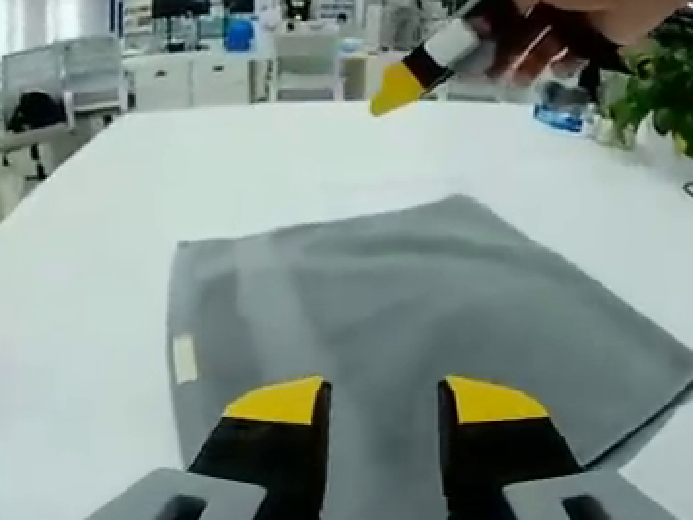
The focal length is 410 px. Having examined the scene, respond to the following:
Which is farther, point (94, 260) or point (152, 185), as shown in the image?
point (152, 185)

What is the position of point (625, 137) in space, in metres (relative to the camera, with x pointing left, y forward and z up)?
(-0.651, 0.773, 0.270)

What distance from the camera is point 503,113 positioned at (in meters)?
1.053

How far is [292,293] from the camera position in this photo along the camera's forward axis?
358 mm

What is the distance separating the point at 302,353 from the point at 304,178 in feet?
1.139

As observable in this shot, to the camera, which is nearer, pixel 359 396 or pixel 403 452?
pixel 403 452

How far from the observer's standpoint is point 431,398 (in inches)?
10.21

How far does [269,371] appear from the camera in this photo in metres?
0.280

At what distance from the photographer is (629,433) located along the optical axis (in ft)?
0.687

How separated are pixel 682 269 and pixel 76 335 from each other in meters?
0.620

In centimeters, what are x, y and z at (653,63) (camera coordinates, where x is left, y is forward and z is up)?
(-64.2, 61.6, 39.7)

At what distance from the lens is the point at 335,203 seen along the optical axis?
514mm

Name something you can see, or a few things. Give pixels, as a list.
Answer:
- white table (26, 306)

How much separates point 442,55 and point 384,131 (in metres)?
0.598

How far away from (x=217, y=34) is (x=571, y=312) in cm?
619.6

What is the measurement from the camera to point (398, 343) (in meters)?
0.305

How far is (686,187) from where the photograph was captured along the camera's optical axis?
1.941 ft

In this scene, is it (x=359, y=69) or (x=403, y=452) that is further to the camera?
(x=359, y=69)
